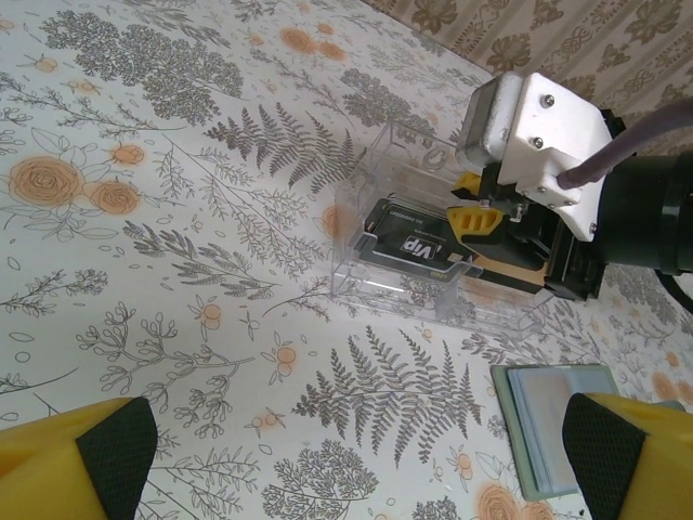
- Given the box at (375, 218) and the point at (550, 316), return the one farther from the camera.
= point at (550, 316)
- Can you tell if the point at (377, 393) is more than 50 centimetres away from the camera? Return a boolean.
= false
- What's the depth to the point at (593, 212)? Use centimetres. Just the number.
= 20.5
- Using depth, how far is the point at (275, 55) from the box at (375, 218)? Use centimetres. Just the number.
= 24.5
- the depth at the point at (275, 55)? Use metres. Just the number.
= 0.434
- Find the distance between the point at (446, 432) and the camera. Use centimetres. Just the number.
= 31.7
